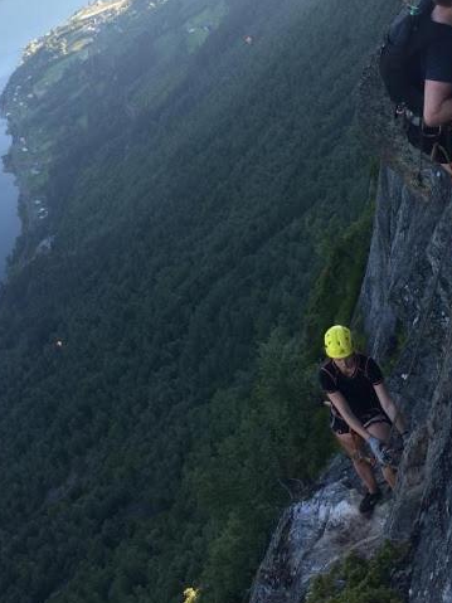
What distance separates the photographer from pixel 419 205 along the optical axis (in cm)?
1645

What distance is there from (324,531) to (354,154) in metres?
61.6

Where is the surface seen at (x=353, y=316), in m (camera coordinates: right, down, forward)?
(4.74, 0.55, 29.42)

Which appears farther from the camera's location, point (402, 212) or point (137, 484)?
point (137, 484)

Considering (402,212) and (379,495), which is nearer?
(379,495)

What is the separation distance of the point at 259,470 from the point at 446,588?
21.5m

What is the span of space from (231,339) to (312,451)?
136ft

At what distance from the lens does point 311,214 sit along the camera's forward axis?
228 feet

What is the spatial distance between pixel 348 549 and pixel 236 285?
64.5 meters

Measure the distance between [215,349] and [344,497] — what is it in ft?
184

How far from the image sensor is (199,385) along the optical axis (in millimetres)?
68478

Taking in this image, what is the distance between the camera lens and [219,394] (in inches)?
2290

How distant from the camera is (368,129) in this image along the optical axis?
57.4 feet

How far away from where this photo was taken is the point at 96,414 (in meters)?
78.7

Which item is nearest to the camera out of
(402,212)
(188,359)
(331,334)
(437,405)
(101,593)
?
(437,405)

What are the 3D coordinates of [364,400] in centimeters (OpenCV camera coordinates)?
(201, 143, 1157)

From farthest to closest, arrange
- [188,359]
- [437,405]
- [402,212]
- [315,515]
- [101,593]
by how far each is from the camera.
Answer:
[188,359]
[101,593]
[402,212]
[315,515]
[437,405]

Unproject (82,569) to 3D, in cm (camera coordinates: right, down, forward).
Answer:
(-1015, 1895, 5856)

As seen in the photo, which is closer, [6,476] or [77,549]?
[77,549]

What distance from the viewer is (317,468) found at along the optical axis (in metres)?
24.5

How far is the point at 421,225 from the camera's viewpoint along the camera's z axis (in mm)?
15900

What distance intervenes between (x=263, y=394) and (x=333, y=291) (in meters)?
8.54

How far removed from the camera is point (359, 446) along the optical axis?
12225 mm
